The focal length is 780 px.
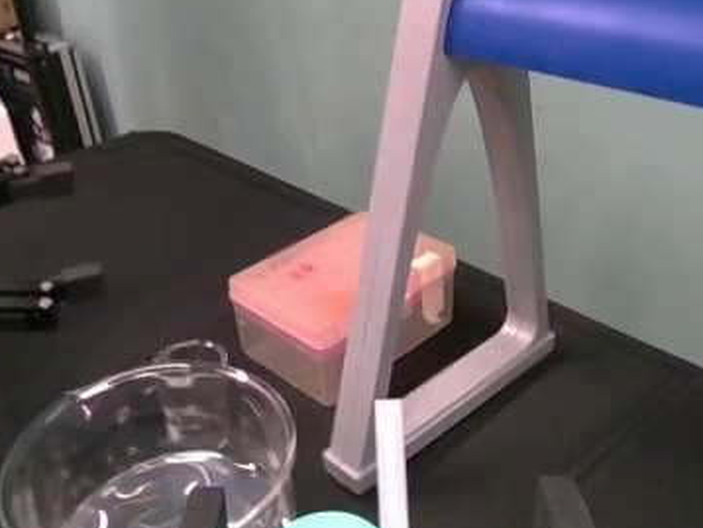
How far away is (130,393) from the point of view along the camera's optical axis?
287mm

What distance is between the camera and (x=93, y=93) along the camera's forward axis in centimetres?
170.2

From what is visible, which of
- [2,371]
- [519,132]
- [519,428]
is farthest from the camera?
[2,371]

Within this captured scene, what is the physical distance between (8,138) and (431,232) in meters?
1.047

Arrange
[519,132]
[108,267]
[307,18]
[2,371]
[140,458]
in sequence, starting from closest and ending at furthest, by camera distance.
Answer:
[140,458] < [519,132] < [2,371] < [108,267] < [307,18]

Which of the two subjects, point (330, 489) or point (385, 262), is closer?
point (385, 262)

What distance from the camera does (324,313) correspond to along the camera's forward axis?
0.427 meters

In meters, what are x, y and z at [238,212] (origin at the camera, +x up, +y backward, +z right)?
(0.043, -0.650, -0.095)

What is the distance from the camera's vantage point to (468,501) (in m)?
0.374

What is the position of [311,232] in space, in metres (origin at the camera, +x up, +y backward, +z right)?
(0.025, -0.612, -0.032)

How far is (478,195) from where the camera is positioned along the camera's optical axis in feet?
2.948

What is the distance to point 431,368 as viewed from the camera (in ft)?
1.511

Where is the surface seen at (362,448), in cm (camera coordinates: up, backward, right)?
(-8.7, -36.8, 0.5)

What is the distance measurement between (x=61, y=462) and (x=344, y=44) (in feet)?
2.601

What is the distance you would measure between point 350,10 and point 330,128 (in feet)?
0.602

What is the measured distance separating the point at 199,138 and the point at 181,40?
0.181 m

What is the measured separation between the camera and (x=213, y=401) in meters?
0.289

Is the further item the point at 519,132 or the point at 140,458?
the point at 519,132

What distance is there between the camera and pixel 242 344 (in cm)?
48.2

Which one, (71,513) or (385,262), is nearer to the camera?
(71,513)

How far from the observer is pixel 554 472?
1.268 ft

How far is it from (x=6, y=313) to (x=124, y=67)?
4.163 feet

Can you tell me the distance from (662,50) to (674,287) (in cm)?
55.2
